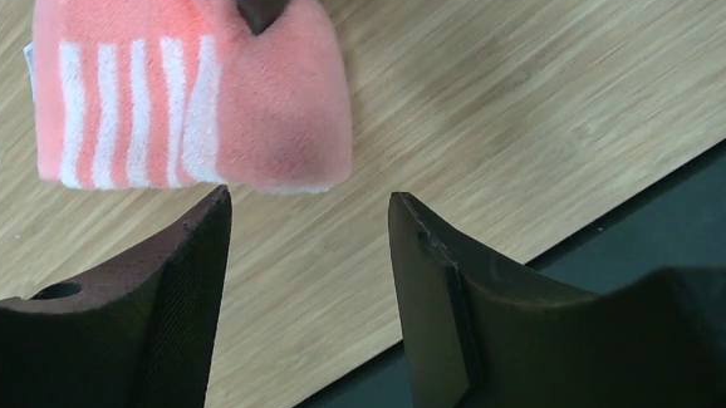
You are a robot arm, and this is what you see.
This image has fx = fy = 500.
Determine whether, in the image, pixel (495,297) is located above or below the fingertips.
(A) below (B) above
(A)
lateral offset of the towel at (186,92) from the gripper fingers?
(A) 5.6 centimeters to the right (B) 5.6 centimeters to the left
(B)
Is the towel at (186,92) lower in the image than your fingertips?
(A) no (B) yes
(A)
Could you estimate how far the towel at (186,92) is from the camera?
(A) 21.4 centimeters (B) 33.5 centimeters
(A)
